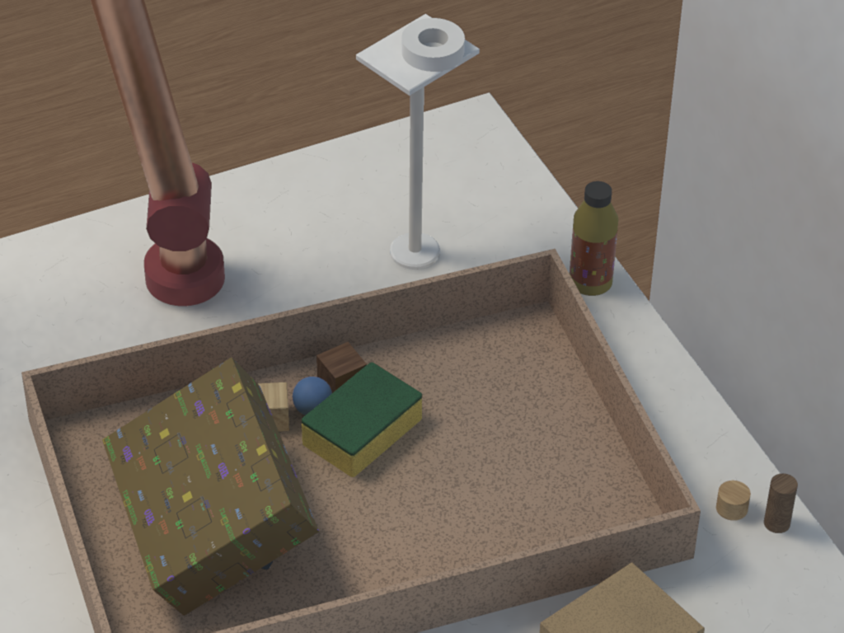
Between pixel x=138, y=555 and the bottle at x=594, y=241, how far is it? Approximately 0.62 metres.
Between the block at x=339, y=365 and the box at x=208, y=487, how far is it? Approximately 0.26 metres.
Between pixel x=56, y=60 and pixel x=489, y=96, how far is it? Approximately 1.70 metres.
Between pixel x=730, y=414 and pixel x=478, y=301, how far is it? Approximately 0.31 metres.
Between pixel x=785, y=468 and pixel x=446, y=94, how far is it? Approximately 1.46 metres.
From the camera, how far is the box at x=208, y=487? Approximately 2.37 metres.
